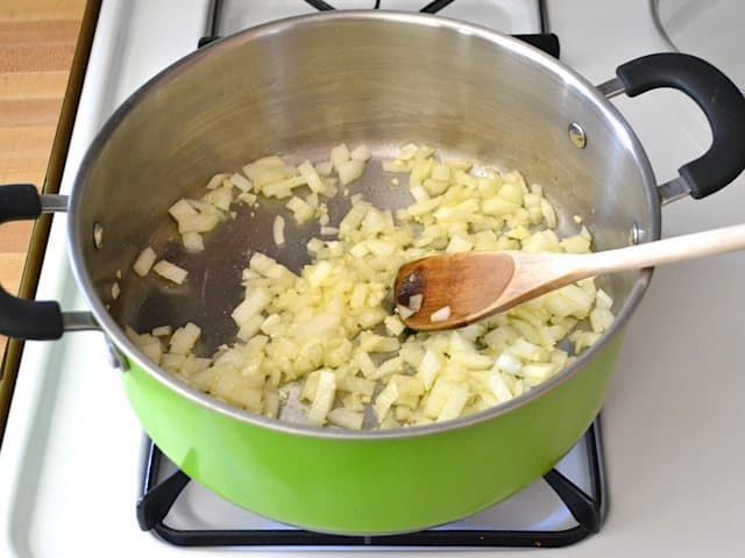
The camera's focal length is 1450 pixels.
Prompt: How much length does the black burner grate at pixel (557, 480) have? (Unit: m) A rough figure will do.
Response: 0.21 meters

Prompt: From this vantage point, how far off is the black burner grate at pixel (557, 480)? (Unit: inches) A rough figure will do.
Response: 26 inches

